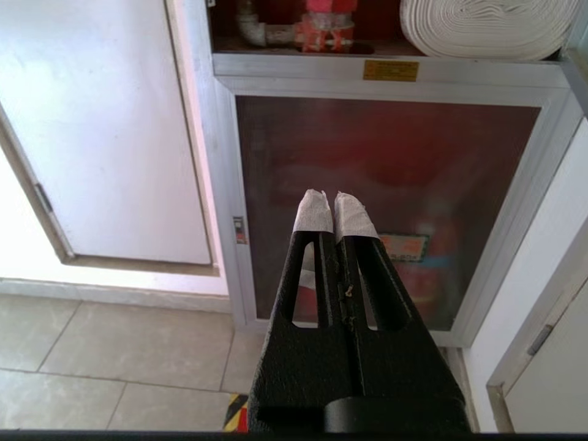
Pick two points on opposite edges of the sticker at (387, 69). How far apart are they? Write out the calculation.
Real size ≈ 9.2 cm
Endpoints: (364, 69), (417, 71)
Size in the image = √((417 − 364)² + (71 − 69)²) = 53 px
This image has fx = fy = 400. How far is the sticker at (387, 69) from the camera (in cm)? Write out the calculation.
Depth = focal length × real size ÷ size in the image = 400 × 9.2 ÷ 53 = 69.4 cm
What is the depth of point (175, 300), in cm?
146.4
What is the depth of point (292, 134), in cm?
79.5
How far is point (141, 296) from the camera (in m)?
1.468
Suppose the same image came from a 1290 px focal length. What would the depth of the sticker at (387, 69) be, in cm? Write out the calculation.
Depth = focal length × real size ÷ size in the image = 1290 × 9.2 ÷ 53 = 223.9 cm
